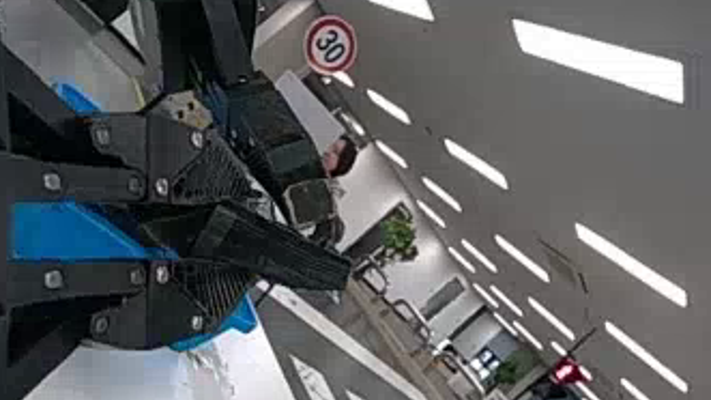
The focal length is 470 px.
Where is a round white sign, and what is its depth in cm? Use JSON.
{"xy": [331, 44], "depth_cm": 375.4}
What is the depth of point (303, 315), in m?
4.623
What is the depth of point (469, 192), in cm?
659.9
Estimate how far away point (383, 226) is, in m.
8.445
